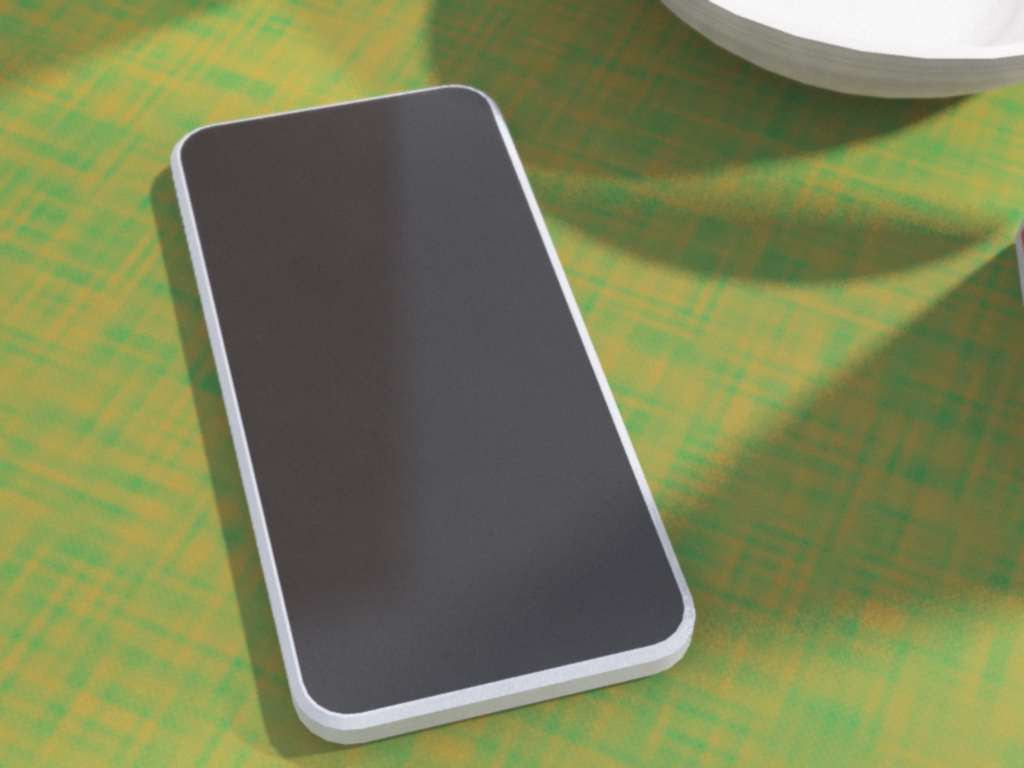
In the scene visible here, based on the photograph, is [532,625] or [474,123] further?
[474,123]

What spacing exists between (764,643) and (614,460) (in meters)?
0.04

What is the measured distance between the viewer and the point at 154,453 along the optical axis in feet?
1.11

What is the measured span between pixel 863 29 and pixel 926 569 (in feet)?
0.47

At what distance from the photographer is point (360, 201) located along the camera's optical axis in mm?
367

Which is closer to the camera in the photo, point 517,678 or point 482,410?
point 517,678

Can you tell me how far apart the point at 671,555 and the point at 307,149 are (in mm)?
120

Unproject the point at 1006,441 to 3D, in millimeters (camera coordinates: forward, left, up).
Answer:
(345, -94, -11)

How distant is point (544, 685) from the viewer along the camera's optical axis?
0.991 ft

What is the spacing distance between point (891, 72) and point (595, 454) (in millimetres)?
99

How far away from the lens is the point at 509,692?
30.1 cm

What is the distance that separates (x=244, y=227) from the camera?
362 mm

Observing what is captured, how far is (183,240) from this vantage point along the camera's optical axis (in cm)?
37.0

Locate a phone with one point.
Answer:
[420,418]

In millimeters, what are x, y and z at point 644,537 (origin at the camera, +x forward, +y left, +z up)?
(319, -23, -27)

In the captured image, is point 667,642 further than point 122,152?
No

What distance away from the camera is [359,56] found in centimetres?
40.6

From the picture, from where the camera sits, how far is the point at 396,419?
33.3 centimetres
